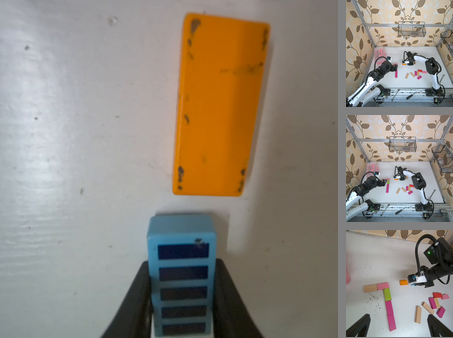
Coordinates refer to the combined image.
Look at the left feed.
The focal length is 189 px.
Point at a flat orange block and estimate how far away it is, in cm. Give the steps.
Pixel: (220, 103)
Edges: (177, 103), (257, 112)
Span in the image = sqrt((257 - 177)^2 + (112 - 103)^2) = 81 px
True span ≈ 3.0 cm
Distance = focal length * true span / span in the image = 189 * 3.0 / 81 = 7.0 cm
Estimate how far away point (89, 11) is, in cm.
6.6
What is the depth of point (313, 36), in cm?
7.8
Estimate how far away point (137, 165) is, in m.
0.08
